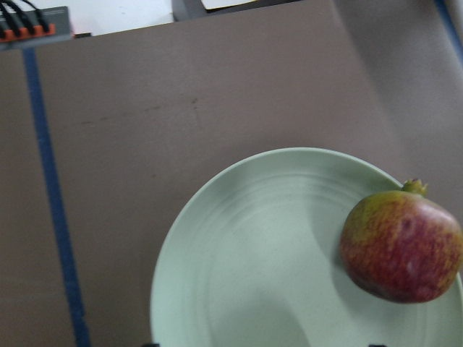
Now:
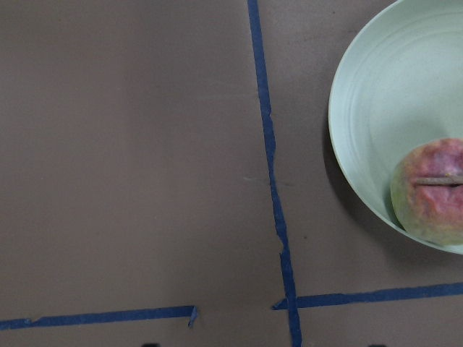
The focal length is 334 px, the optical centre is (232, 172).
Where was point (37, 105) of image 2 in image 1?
out of view
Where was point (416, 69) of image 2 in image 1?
[252, 238]
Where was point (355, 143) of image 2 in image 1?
[193, 341]
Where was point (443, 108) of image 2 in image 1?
[285, 279]
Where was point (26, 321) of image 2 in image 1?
out of view
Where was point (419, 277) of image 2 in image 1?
out of view
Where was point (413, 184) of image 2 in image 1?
out of view
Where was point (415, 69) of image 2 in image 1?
[252, 237]
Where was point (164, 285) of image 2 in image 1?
out of view
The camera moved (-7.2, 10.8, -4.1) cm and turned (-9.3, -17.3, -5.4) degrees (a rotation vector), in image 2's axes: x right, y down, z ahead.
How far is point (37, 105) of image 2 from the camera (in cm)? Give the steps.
In image 1: out of view, so can't triangulate
Estimated depth ~ 37.1 cm
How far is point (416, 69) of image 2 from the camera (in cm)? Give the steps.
In image 1: (252, 238)
Lens distortion: small
With the camera's turn undone = (252, 238) rotated by (9.3, 17.3, 5.4) degrees = (353, 192)
Shift in y = 192 - 69 = 123 px
Pixels from centre = 192 - 172 = 20 px
Depth = (focal length * move down - pixels from centre * move ahead) / shift = (334 * 10.8 - 20 * (-4.1)) / 123 = (3607.2 - (-82)) / 123 = 3689.2 / 123 = 30.0 cm
